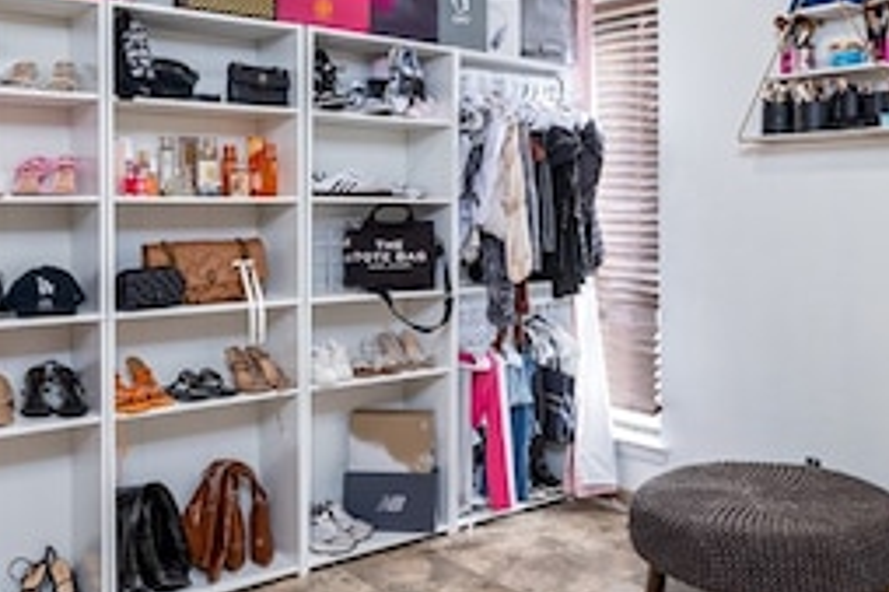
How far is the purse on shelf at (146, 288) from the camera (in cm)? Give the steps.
Edges: (114, 290), (185, 286)
Real size ≈ 23.6 cm
Size in pixels = sqrt((185 - 114)^2 + (290 - 286)^2) = 71 px
Focal length ≈ 930 px
Depth = focal length * real size / size in pixels = 930 * 23.6 / 71 = 309.1 cm
